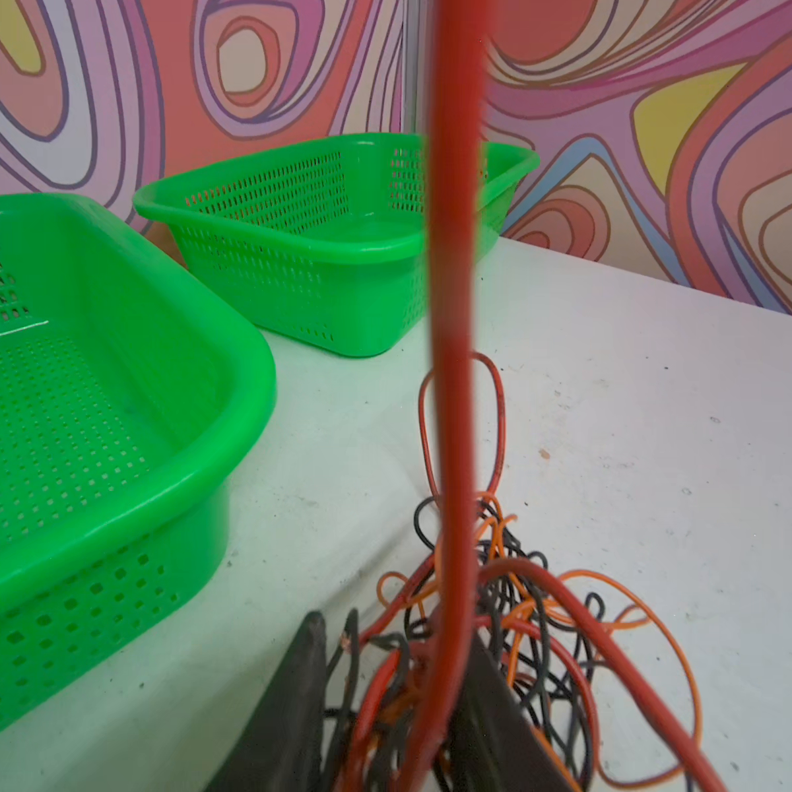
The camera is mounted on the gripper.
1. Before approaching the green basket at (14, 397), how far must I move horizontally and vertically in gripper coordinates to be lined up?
253 mm to the left and 53 mm down
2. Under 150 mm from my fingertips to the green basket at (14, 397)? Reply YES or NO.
NO
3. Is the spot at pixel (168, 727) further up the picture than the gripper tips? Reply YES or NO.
NO
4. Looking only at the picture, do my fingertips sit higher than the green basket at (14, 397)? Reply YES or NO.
NO
